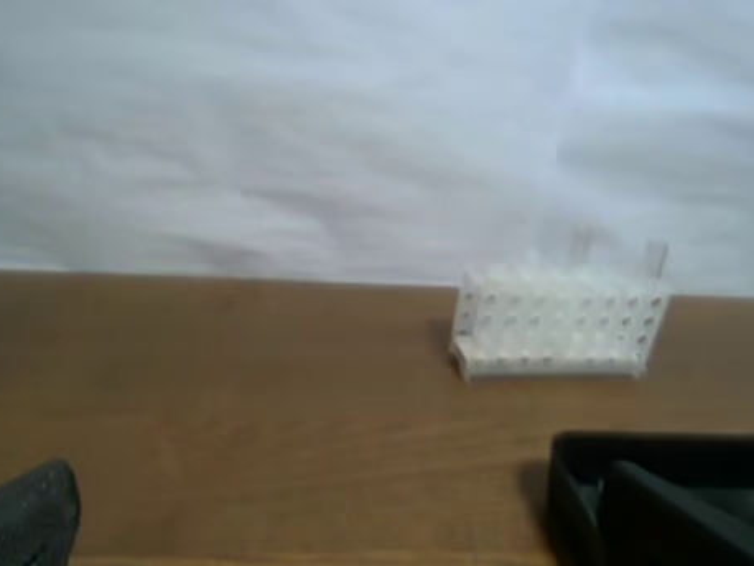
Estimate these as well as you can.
<question>The white perforated plastic rack at column 549, row 321 is to the right of the end effector, true? True or false?</question>
<answer>true</answer>
<question>Determine the axial distance between the fingertips and the white perforated plastic rack at column 549, row 321. Use centimeters.</question>
<answer>34.3</answer>
